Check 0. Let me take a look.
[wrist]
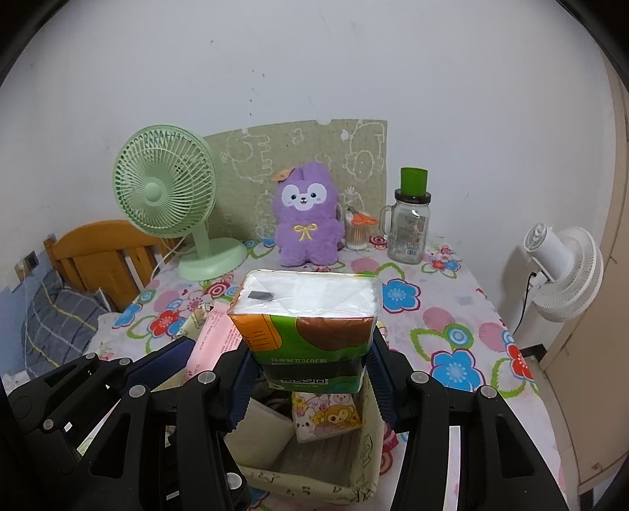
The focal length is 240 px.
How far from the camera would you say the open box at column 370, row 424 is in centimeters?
approx. 13.7 cm
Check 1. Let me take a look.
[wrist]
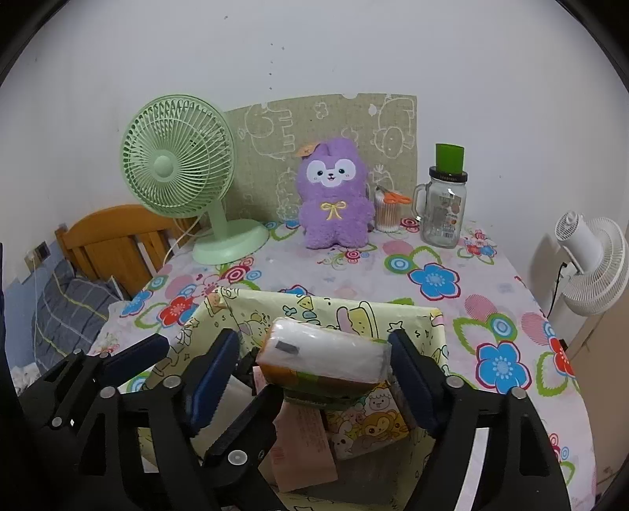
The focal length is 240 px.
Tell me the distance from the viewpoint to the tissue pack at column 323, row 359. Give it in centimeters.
approx. 9.4 cm
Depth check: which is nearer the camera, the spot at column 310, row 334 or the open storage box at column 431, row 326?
the spot at column 310, row 334
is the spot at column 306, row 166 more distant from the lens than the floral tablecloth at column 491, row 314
yep
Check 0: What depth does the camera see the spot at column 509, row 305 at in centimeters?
approx. 67.9 cm
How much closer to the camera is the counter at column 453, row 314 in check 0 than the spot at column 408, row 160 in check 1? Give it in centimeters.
12.4 cm
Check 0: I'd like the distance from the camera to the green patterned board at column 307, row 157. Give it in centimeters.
approx. 50.4 cm
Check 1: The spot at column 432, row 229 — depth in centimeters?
approx. 39.2 cm
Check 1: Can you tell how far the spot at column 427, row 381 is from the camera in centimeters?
approx. 7.2 cm
